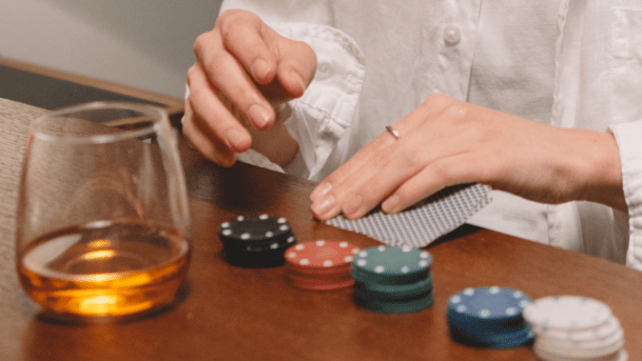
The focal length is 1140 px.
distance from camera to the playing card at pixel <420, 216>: 66 cm
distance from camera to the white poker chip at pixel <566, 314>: 49 cm
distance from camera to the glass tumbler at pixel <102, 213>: 51 cm
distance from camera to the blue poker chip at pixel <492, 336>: 50 cm
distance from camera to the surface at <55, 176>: 50 cm
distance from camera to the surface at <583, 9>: 96 cm
